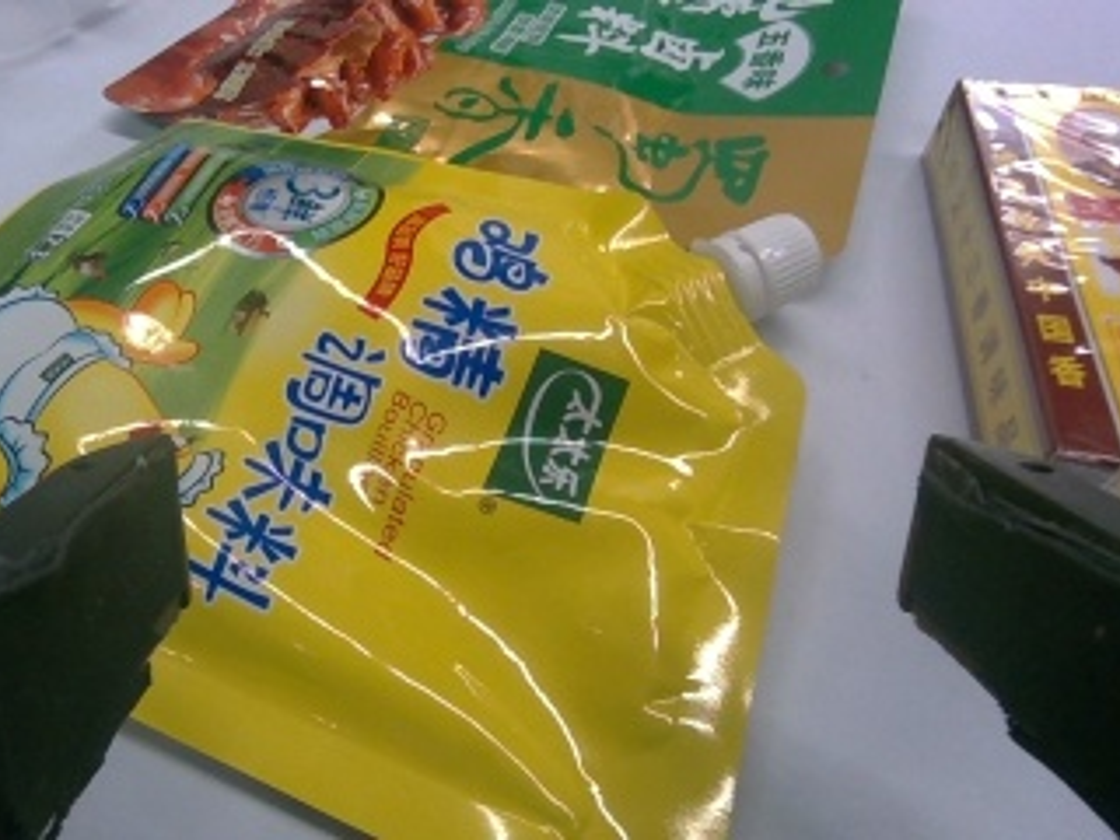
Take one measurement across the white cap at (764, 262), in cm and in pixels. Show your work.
Real size ~ 1.9 cm
Edge pixels: (745, 226), (786, 303)
Size in the image = sqrt((786 - 745)**2 + (303 - 226)**2) = 87 px
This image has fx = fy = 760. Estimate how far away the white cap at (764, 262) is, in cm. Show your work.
Distance = focal length * real size / size in the image = 760 * 1.9 / 87 = 16.6 cm
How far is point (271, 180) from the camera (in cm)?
19.0
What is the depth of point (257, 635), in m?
0.132
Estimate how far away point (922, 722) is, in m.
0.130
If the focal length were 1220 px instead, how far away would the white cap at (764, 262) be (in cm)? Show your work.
Distance = focal length * real size / size in the image = 1220 * 1.9 / 87 = 26.6 cm
